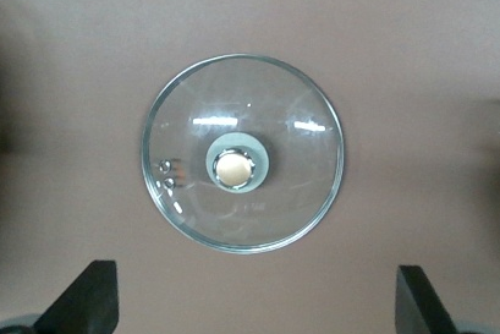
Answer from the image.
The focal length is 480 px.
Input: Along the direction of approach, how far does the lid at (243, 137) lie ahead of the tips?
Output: Close to 367 millimetres.
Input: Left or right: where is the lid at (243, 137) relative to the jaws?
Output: Left, as far as I can tell.
